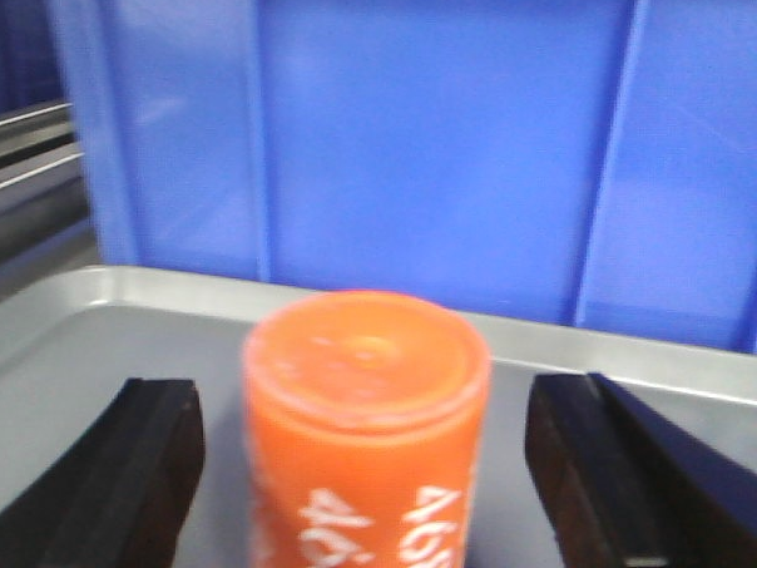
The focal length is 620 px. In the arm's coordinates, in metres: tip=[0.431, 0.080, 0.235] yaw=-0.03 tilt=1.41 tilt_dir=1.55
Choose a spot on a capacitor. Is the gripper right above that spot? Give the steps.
Capacitor: at (365, 405)
Where the gripper would land: (357, 400)
Error right in the picture ≈ 0.001 m
Error up in the picture ≈ -0.014 m
Picture right, in the arm's axes = (cos(yaw), sin(yaw)) = (cos(-0.03), sin(-0.03)) = (1.000, -0.030)
Picture up, in the arm's axes = (-sin(yaw), cos(yaw)) = (0.030, 1.000)
Move = error right × picture right + error up × picture up = 0.001 × (1.000, -0.030) + (-0.014) × (0.030, 1.000) = (0.001, -0.014) m
New position = tip + move = (0.431, 0.080) + (0.001, -0.014) = (0.432, 0.066) m
Distance to move = √(0.001² + (-0.014)²) = 0.014 m
Lined up (within 0.02 m)? 0.014 < 0.02, so yes
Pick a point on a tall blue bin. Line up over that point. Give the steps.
Tall blue bin: at (431, 131)
Where the gripper would land: (357, 400)
Error right in the picture ≈ 0.030 m
Error up in the picture ≈ 0.143 m
Picture right, in the arm's axes = (cos(yaw), sin(yaw)) = (cos(-0.03), sin(-0.03)) = (1.000, -0.030)
Picture up, in the arm's axes = (-sin(yaw), cos(yaw)) = (0.030, 1.000)
Move = error right × picture right + error up × picture up = 0.030 × (1.000, -0.030) + 0.143 × (0.030, 1.000) = (0.034, 0.142) m
New position = tip + move = (0.431, 0.080) + (0.034, 0.142) = (0.465, 0.222) m
Distance to move = √(0.034² + 0.142²) = 0.146 m
Lined up before the move (within 0.02 m)? 0.146 ≥ 0.02, so no
